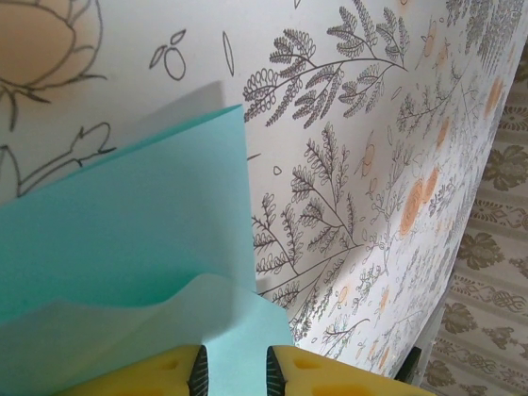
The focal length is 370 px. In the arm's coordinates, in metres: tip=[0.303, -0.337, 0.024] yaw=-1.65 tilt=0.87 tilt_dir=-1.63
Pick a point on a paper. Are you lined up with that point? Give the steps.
Paper: at (113, 236)
Going straight down, the gripper lands at: (210, 345)
Error right in the picture ≈ -0.022 m
Error up in the picture ≈ 0.041 m
Picture right, in the arm's axes = (cos(yaw), sin(yaw)) = (cos(-1.65), sin(-1.65)) = (-0.079, -0.997)
Picture up, in the arm's axes = (-sin(yaw), cos(yaw)) = (0.997, -0.079)
Move = error right × picture right + error up × picture up = -0.022 × (-0.079, -0.997) + 0.041 × (0.997, -0.079) = (0.043, 0.019) m
Goal = tip + move = (0.303, -0.337) + (0.043, 0.019) = (0.346, -0.318) m
Distance to move = √(0.043² + 0.019²) = 0.047 m
Lined up (within 0.02 m)? 0.047 ≥ 0.02, so no
